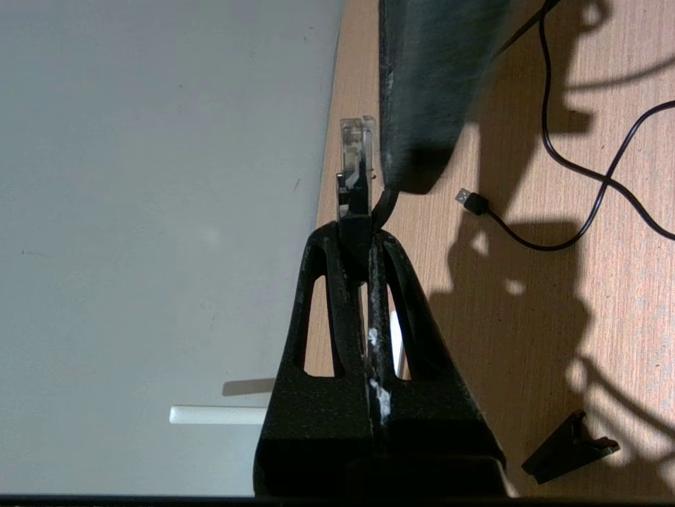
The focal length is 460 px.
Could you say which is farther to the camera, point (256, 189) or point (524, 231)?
point (256, 189)

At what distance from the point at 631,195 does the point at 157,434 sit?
41.3 cm

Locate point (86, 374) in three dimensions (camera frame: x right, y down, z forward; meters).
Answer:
(-0.200, 0.097, 0.353)

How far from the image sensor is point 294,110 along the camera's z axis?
0.515m

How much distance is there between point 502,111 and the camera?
15.25 inches

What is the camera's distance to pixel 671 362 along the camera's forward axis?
0.290 meters

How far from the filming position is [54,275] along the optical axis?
1.100 ft

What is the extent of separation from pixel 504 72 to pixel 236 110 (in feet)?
0.817

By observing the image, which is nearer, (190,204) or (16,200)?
(16,200)

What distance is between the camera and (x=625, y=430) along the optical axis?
301 mm

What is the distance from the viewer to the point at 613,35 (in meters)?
0.339

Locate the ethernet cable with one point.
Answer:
[354,158]

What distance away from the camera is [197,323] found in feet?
1.397

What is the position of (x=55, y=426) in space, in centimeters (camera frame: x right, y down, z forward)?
(-21.6, 13.2, 33.6)

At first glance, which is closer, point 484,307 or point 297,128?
point 484,307

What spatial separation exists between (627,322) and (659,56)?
17.8 centimetres

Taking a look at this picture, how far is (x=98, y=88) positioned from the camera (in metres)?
0.359

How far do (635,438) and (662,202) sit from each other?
150 millimetres
